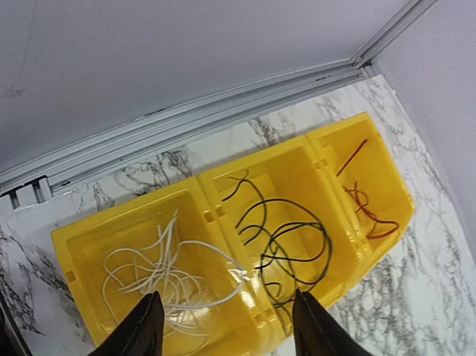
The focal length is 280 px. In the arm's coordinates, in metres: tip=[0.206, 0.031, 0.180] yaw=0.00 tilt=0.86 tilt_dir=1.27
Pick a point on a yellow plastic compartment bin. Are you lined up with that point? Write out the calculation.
Yellow plastic compartment bin: at (82, 243)
Going straight down, the gripper lands at: (169, 282)
Offset right in the picture ≈ -0.074 m
Offset up in the picture ≈ 0.028 m
Picture right, in the arm's axes = (cos(yaw), sin(yaw)) = (cos(0.00), sin(0.00)) = (1.000, 0.000)
Picture up, in the arm's axes = (-sin(yaw), cos(yaw)) = (0.000, 1.000)
Move = offset right · picture right + offset up · picture up = -0.074 · (1.000, 0.000) + 0.028 · (0.000, 1.000) = (-0.074, 0.028) m
New position = tip + move = (0.206, 0.031) + (-0.074, 0.028) = (0.132, 0.059) m
Length of the move = √((-0.074)² + 0.028²) = 0.079 m
Lined up (within 0.02 m)? 0.079 ≥ 0.02, so no
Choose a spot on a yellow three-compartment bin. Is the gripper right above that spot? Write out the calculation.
Yellow three-compartment bin: at (296, 170)
Going straight down, the gripper lands at: (169, 282)
Offset right in the picture ≈ 0.120 m
Offset up in the picture ≈ 0.109 m
Picture right, in the arm's axes = (cos(yaw), sin(yaw)) = (cos(0.00), sin(0.00)) = (1.000, 0.000)
Picture up, in the arm's axes = (-sin(yaw), cos(yaw)) = (0.000, 1.000)
Move = offset right · picture right + offset up · picture up = 0.120 · (1.000, 0.000) + 0.109 · (0.000, 1.000) = (0.120, 0.109) m
New position = tip + move = (0.206, 0.031) + (0.120, 0.109) = (0.326, 0.140) m
Length of the move = √(0.120² + 0.109²) = 0.162 m
Lined up (within 0.02 m)? 0.162 ≥ 0.02, so no
